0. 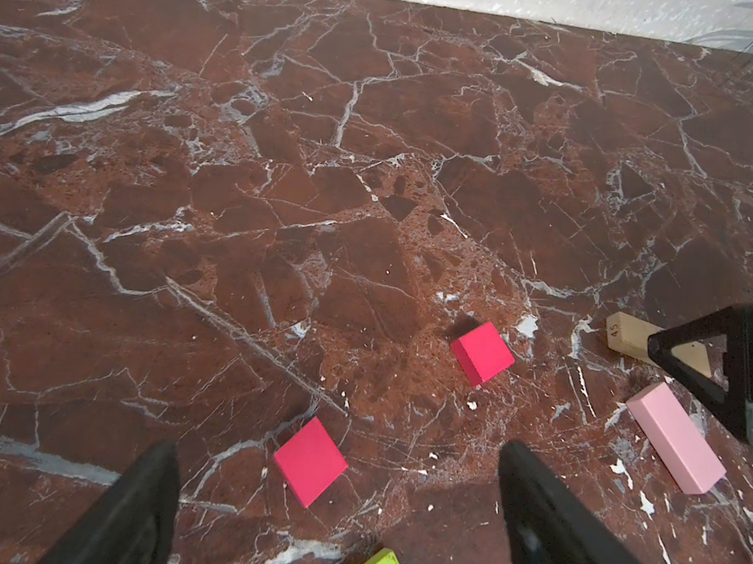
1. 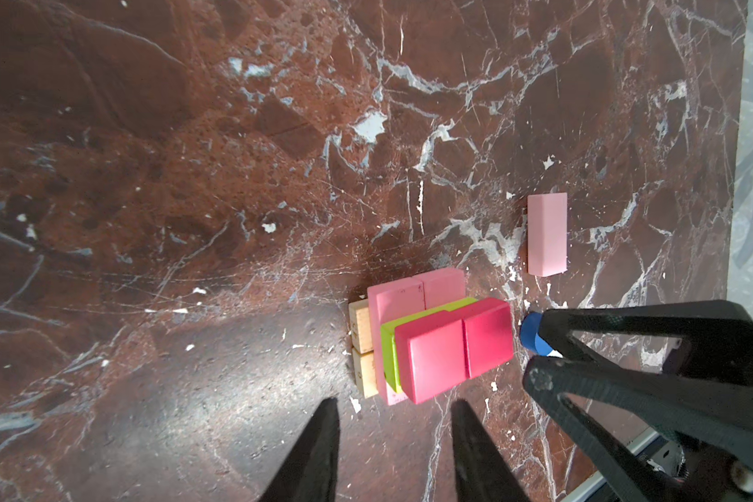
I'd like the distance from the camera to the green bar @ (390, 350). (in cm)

From the lens, the green bar @ (390, 350) is about 15.0 centimetres away.

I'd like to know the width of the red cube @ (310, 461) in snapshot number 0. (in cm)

The estimated width of the red cube @ (310, 461) in snapshot number 0 is 3.0 centimetres.

